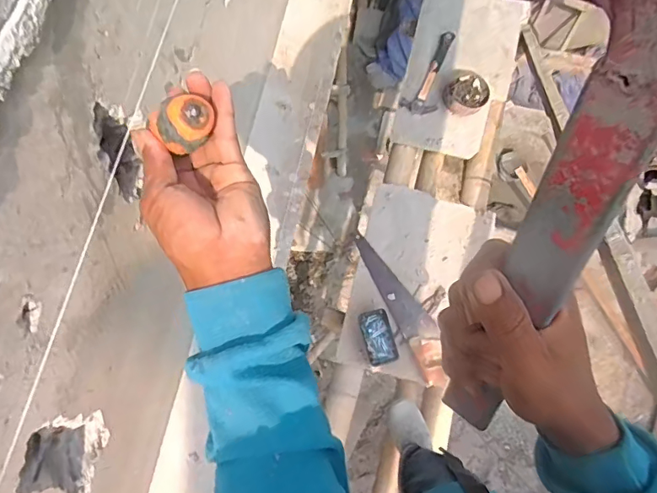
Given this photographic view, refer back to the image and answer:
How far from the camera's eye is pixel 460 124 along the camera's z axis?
1.480 m

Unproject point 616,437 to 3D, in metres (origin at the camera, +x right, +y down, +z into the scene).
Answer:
(0.166, 0.110, 0.269)

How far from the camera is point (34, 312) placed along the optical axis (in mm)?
341

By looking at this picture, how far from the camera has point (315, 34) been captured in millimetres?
743

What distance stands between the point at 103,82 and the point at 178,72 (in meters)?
0.107

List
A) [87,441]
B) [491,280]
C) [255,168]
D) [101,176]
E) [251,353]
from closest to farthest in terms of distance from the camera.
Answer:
[491,280] → [251,353] → [101,176] → [87,441] → [255,168]

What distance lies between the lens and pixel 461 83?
1468mm

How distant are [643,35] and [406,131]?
1.410m

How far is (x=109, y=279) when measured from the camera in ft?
1.382

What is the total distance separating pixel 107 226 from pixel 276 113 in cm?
36.4

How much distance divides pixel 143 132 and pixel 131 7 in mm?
114

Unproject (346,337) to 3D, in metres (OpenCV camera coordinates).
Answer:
(0.050, 0.245, 1.303)

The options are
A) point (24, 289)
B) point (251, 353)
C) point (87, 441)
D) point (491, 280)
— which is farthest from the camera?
point (87, 441)

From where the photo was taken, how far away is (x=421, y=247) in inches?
54.34

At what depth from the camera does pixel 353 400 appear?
1274 millimetres

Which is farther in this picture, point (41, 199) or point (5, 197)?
point (41, 199)

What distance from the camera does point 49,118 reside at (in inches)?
12.73

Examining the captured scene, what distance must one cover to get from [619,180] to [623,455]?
172 millimetres

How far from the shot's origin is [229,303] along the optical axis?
0.305 meters

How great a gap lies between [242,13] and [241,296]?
41.0cm

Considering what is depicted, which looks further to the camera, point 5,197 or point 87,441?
point 87,441

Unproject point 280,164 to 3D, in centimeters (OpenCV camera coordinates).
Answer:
(-6.8, -11.8, 70.1)

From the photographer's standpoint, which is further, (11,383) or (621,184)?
(11,383)
